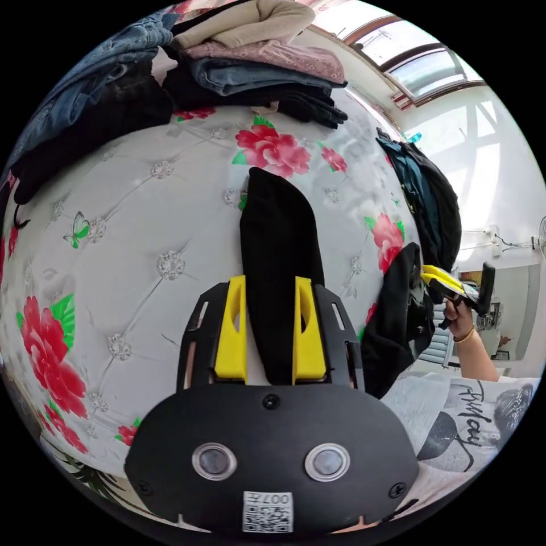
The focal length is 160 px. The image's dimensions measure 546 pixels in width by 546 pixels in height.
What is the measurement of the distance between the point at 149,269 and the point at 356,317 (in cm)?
29.0

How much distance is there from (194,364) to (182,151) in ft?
0.776

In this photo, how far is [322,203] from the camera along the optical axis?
231mm

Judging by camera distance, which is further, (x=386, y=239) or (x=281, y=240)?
(x=386, y=239)

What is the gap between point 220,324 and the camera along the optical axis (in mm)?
79

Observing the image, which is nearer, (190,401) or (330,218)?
(190,401)

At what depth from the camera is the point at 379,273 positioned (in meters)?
0.276

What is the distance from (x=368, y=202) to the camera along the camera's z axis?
292 millimetres

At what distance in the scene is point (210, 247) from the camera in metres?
0.158

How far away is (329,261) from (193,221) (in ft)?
0.600

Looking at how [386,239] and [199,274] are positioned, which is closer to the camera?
[199,274]

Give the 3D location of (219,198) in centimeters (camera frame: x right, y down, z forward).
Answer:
(-6.3, -9.0, 16.7)

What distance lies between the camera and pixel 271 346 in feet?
0.576

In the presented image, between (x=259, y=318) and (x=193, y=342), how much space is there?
0.364ft

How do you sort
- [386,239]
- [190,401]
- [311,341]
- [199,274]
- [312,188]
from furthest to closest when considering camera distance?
[386,239], [312,188], [199,274], [311,341], [190,401]

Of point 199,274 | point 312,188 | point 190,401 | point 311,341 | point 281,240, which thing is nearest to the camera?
point 190,401

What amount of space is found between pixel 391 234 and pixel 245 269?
0.358 m

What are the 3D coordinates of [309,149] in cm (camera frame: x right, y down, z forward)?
(6.7, -23.8, 24.1)

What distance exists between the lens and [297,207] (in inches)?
7.94

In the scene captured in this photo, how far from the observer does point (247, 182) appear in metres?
0.183

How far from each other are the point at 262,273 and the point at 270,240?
1.65 inches

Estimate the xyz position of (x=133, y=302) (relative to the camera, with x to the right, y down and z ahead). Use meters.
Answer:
(-0.138, 0.026, 0.119)

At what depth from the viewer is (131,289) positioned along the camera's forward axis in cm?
11.9
